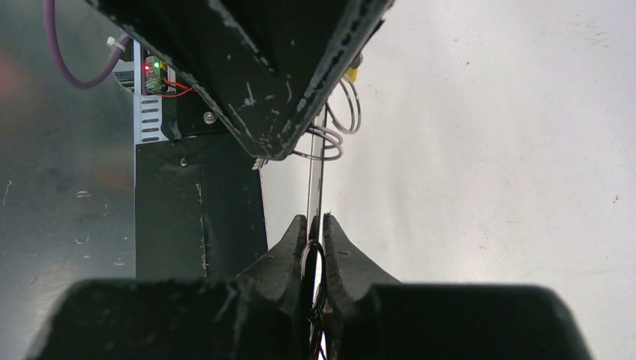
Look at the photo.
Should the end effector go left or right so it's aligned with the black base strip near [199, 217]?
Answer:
Left.
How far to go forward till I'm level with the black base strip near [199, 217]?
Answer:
100 millimetres.
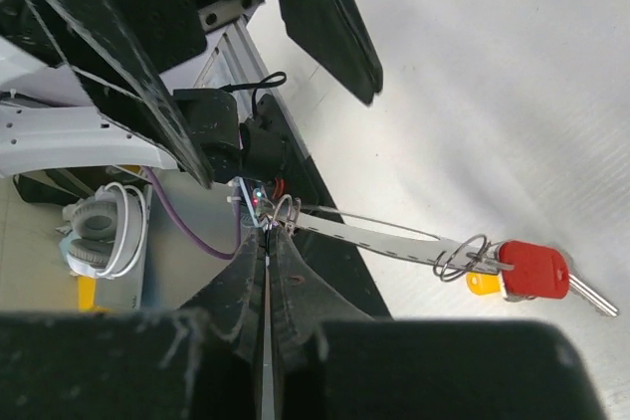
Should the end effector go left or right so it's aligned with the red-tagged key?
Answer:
Right.
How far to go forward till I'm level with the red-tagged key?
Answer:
47 millimetres.
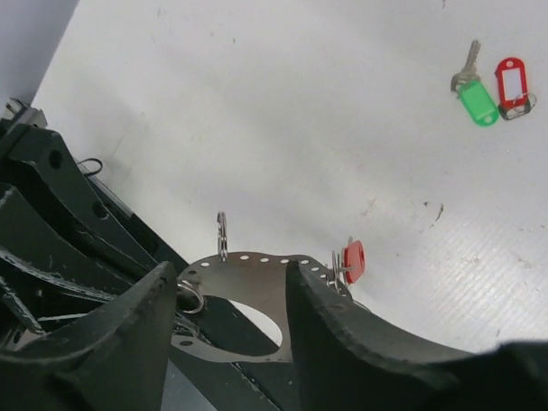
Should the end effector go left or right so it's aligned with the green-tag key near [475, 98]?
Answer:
Right.
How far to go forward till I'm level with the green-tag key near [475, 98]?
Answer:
252 millimetres.
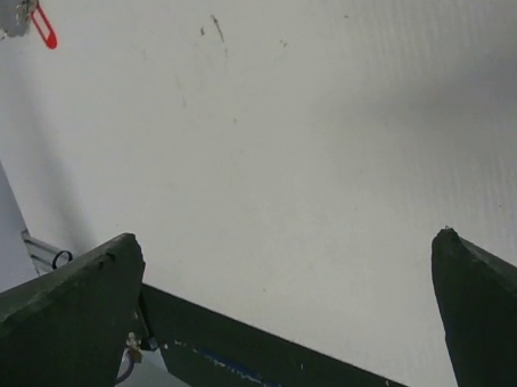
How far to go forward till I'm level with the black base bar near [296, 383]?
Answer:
44 millimetres.
